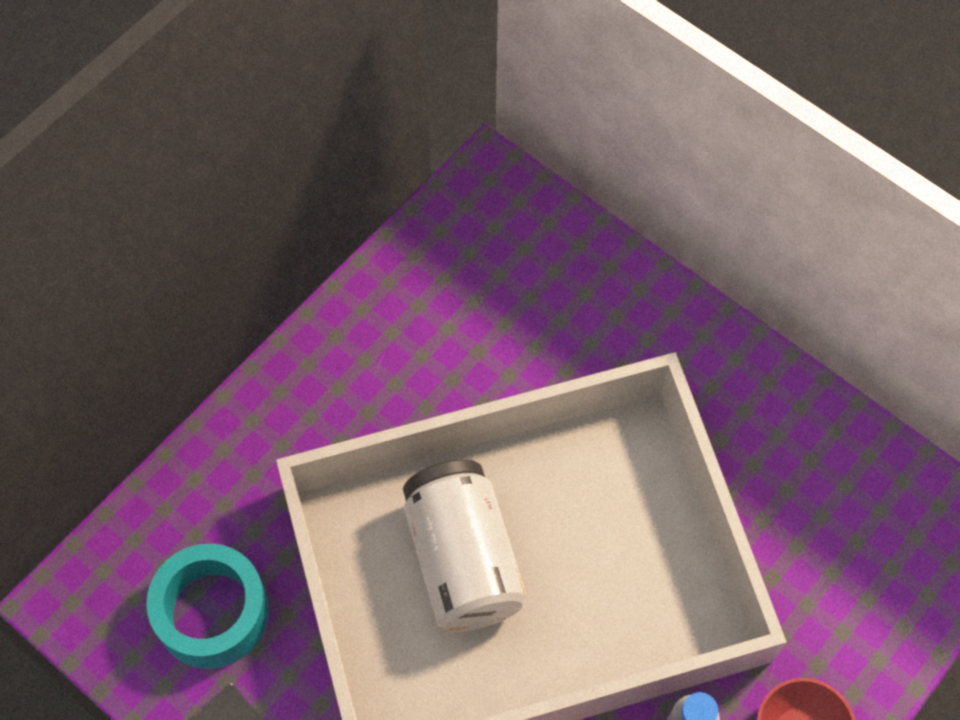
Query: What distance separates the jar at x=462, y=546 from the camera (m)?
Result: 1.41 metres
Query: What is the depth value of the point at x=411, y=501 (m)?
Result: 1.44 metres
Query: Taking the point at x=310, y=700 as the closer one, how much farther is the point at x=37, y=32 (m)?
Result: 1.41 metres
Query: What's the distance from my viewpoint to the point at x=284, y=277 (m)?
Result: 1.78 metres
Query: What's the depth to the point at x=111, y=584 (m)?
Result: 1.48 metres
